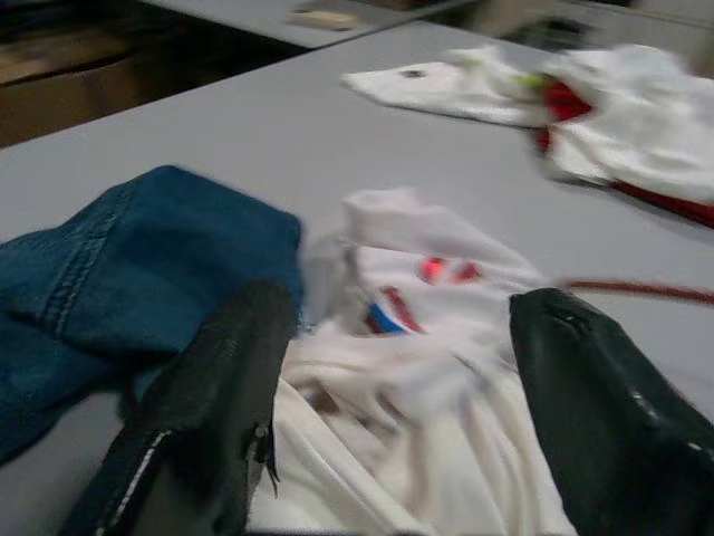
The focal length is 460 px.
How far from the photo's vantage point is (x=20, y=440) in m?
0.22

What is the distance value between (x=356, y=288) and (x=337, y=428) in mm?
96

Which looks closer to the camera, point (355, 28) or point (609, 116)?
point (609, 116)

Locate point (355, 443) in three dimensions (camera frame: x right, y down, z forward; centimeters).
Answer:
(-0.2, 7.8, 20.4)

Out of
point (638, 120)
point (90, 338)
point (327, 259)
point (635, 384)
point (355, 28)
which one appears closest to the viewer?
point (635, 384)

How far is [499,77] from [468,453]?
1.849 feet

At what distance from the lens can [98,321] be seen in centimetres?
22.6

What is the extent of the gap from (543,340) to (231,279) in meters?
0.21

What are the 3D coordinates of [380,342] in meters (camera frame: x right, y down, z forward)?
(0.011, 0.037, 0.238)

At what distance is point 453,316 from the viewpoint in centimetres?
25.0

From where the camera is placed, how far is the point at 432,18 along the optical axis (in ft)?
3.41

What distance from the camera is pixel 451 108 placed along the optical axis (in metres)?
0.60

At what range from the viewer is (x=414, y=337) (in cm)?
23.8

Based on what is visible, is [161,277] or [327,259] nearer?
[161,277]

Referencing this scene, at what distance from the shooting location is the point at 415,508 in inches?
7.32

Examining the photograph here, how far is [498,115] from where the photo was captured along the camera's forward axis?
591 millimetres

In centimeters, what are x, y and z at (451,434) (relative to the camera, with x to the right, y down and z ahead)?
(4.1, 7.3, 20.2)

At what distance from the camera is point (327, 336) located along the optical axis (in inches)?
10.02

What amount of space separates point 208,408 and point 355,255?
0.24m

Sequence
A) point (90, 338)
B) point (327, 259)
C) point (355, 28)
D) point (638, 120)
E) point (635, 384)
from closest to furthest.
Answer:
point (635, 384)
point (90, 338)
point (327, 259)
point (638, 120)
point (355, 28)

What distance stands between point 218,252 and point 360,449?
14.0 centimetres

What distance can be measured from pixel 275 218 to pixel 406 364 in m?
0.15

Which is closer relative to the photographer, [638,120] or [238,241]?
[238,241]
